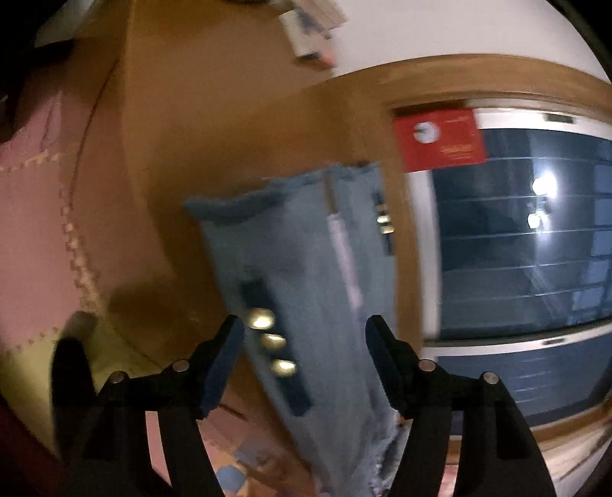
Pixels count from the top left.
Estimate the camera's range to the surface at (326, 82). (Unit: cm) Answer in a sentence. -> Along the camera's viewing axis, the surface at (326, 82) is 37.0 cm out.
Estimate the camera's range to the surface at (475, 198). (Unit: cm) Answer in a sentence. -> Along the camera's viewing axis, the surface at (475, 198) is 51.2 cm out.
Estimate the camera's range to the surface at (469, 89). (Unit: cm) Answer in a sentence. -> Along the camera's viewing axis, the surface at (469, 89) is 28.4 cm out.
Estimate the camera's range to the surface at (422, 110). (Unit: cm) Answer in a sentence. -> Along the camera's viewing axis, the surface at (422, 110) is 37.6 cm out.
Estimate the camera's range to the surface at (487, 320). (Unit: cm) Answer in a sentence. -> Along the camera's viewing axis, the surface at (487, 320) is 65.5 cm out.
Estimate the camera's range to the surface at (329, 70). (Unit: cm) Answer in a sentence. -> Along the camera's viewing axis, the surface at (329, 70) is 38.4 cm out.
